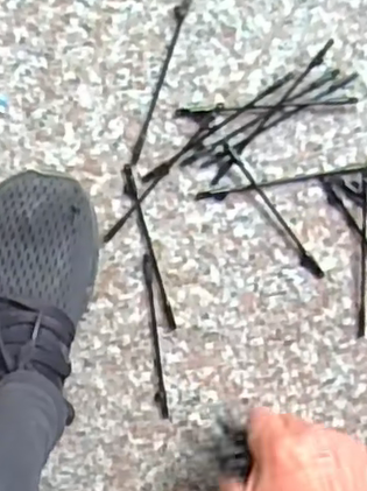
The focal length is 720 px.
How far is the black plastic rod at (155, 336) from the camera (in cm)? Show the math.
Edges: (147, 253), (162, 418)
True size ~ 11.4 cm
Size in pixels = sqrt((162 - 147)**2 + (418 - 253)**2) = 166 px
Distance from the camera = focal length * true size / size in pixels = 720 * 11.4 / 166 = 49.4 cm
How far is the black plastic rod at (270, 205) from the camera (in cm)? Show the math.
Edges: (222, 144), (319, 277)
True size ~ 11.1 cm
Size in pixels = sqrt((319 - 222)**2 + (277 - 144)**2) = 165 px
Distance from the camera = focal length * true size / size in pixels = 720 * 11.1 / 165 = 48.4 cm
